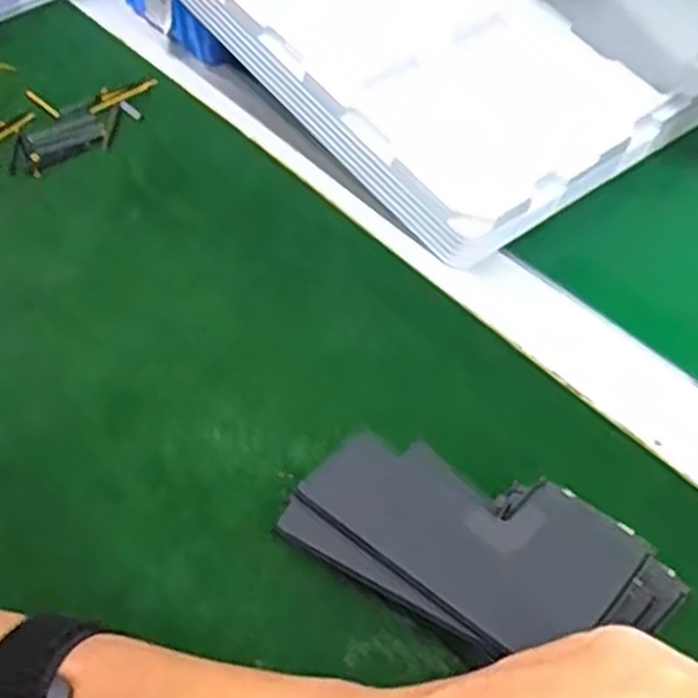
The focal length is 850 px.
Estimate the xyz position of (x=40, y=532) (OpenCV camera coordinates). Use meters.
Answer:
(-0.123, 0.073, 0.328)

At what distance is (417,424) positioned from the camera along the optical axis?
363 millimetres

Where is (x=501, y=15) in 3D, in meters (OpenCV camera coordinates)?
(0.085, -0.187, 0.492)

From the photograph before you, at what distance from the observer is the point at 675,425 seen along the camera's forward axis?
0.358 m

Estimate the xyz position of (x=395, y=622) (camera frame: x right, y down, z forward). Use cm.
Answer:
(1.6, 9.6, 30.0)

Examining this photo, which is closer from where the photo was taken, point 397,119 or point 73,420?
point 73,420

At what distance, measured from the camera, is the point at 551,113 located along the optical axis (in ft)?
1.477

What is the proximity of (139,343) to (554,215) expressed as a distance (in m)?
0.225

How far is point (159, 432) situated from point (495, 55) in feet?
0.908

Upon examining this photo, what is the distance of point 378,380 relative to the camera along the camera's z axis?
0.375 m

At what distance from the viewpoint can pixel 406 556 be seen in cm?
29.9

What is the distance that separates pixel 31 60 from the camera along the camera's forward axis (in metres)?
0.587

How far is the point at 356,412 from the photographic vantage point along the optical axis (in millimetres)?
365

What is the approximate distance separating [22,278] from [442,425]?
231mm

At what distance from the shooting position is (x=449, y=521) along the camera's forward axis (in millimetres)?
304

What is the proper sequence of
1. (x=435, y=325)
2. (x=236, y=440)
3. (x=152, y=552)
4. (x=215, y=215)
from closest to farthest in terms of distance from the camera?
(x=152, y=552)
(x=236, y=440)
(x=435, y=325)
(x=215, y=215)

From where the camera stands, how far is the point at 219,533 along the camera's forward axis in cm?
32.9

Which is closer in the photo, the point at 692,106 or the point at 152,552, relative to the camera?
the point at 152,552

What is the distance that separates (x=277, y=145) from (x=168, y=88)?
9.5 cm

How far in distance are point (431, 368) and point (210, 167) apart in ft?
0.644

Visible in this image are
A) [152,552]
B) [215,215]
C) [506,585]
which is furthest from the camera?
[215,215]

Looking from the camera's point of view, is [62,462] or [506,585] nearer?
[506,585]

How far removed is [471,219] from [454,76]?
98mm
